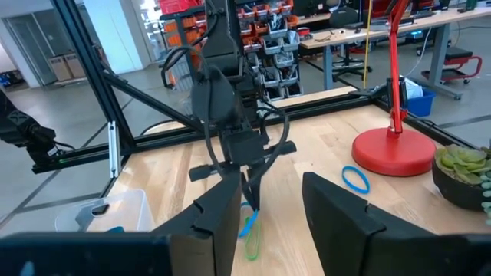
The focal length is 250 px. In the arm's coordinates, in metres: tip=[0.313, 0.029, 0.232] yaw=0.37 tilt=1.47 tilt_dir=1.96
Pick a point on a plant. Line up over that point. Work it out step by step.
Plant: pixel (464, 163)
Where the gripper would land: below the image
Error right in the image ≈ 0.259 m
Error up in the image ≈ 0.198 m
Image right, in the arm's axes = (cos(yaw), sin(yaw)) = (cos(0.37), sin(0.37)) = (0.932, 0.362)
Image up, in the arm's axes = (-sin(yaw), cos(yaw)) = (-0.362, 0.932)
Move = error right × image right + error up × image up = 0.259 × (0.932, 0.362) + 0.198 × (-0.362, 0.932) = (0.170, 0.278) m
Goal = tip + move = (0.313, 0.029) + (0.170, 0.278) = (0.483, 0.307) m
Distance to move = √(0.170² + 0.278²) = 0.326 m
Lined up already (within 0.02 m)? 0.326 ≥ 0.02, so no
